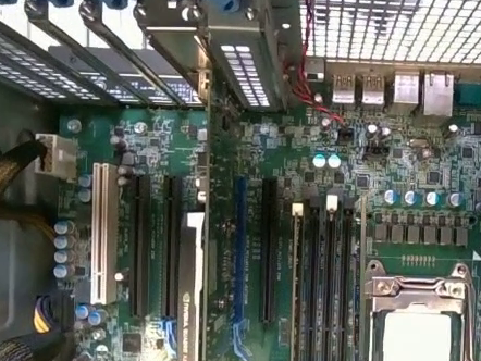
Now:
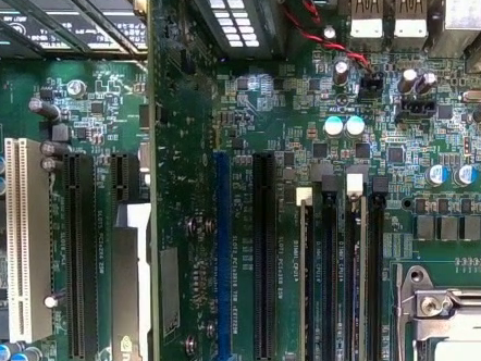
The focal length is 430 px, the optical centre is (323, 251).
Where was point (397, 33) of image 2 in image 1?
[364, 100]
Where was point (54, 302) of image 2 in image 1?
[121, 277]
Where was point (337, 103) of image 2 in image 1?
[322, 145]
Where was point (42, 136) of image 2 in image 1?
[115, 161]
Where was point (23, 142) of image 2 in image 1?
[106, 166]
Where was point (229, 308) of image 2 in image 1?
[242, 285]
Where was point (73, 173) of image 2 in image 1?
[138, 188]
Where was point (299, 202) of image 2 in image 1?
[294, 213]
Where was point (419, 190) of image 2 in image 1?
[378, 207]
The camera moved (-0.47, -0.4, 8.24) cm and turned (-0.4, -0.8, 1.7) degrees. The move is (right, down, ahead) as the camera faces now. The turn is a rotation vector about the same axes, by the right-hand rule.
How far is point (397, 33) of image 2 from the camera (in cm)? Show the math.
Match in image 1: (364, 100)
Lens distortion: small
Without the rotation = (364, 100) rotated by (0.4, 0.8, -1.7) degrees = (366, 95)
Shift in y = 95 − 33 = 62 px
Pixels from centre = 95 − 251 = -156 px
Depth = (focal length × move down − pixels from centre × move ahead) / shift = (430 × (-0.4) − (-156) × 8.24) / 62 = (-172 − (-1285.44)) / 62 = 1113.44 / 62 = 18.0 cm
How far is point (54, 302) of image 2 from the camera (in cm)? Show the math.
Match in image 1: (121, 277)
Lens distortion: small
Without the rotation = (121, 277) rotated by (0.4, 0.8, -1.7) degrees = (129, 280)
Shift in x = 129 − 54 = 75 px
Pixels from centre = 129 − 323 = -194 px
Depth = (focal length × move right − pixels from centre × move ahead) / shift = (430 × (-0.47) − (-194) × 8.24) / 75 = (-202.1 − (-1598.56)) / 75 = 1396.46 / 75 = 18.6 cm
